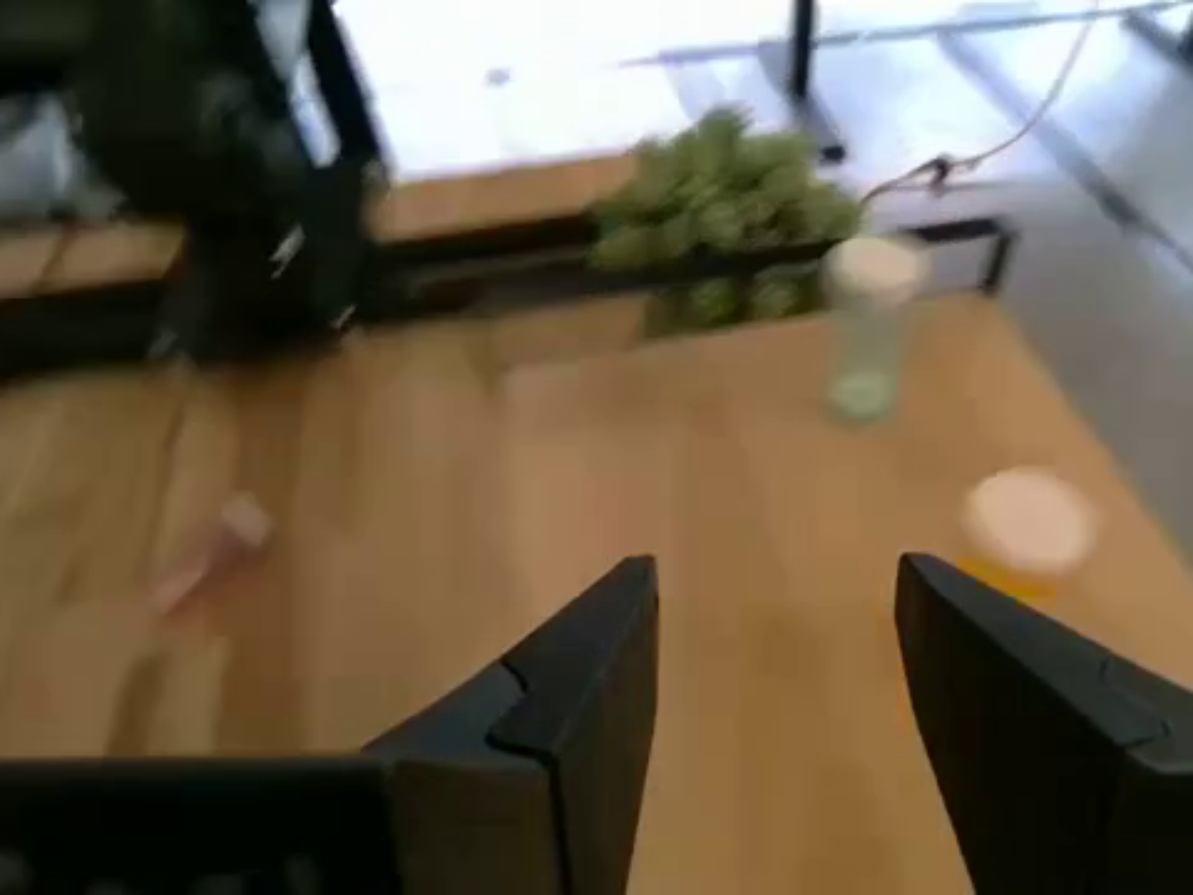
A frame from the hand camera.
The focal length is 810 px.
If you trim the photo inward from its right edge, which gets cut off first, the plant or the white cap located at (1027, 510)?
The white cap

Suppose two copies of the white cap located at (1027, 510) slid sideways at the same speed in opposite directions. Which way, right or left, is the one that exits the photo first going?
Right

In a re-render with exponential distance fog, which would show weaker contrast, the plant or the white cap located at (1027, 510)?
The plant

